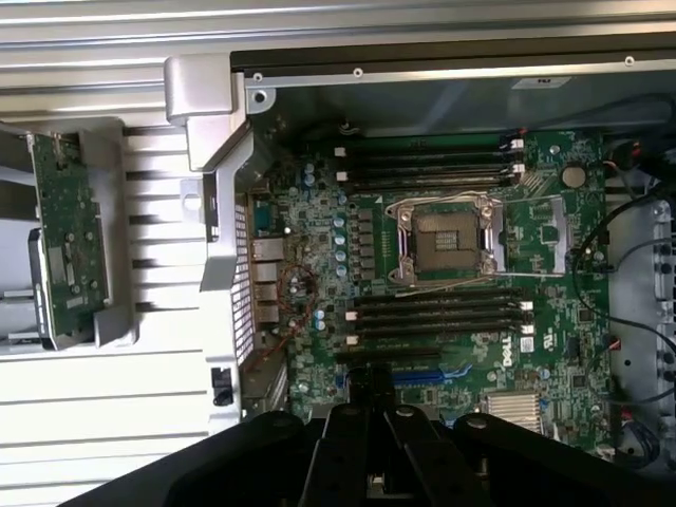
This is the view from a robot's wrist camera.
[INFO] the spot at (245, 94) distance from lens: 21.0 cm
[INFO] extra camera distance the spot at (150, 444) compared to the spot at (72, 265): 6.1 cm
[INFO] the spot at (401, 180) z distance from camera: 35.6 cm
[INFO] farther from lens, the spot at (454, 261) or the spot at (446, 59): The spot at (454, 261)
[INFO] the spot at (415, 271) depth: 35.8 cm
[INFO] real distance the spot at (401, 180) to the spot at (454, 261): 8.3 cm
